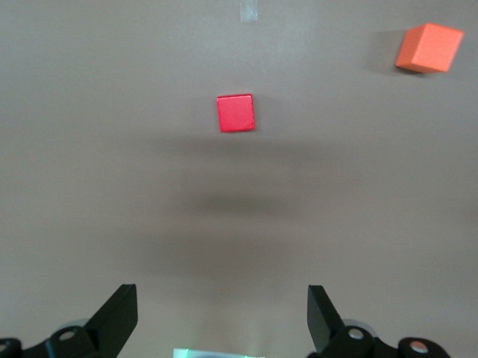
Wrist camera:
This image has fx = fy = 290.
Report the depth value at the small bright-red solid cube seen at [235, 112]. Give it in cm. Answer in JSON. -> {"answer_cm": 40.6}
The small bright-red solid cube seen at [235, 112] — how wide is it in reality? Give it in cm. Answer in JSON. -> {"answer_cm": 5.1}
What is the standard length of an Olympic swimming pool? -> 50 metres
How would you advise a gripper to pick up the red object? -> Grasp it gently by opposite sides.
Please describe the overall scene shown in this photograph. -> A red block and an orange block rest apart from each other on a plain grey surface. Two black gripper fingers reach in from the lower corners, and part of a pale, cyan-edged object is visible at the bottom edge.
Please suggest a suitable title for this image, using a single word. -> Blocks
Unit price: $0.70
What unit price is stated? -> The stated unit price is $0.70.
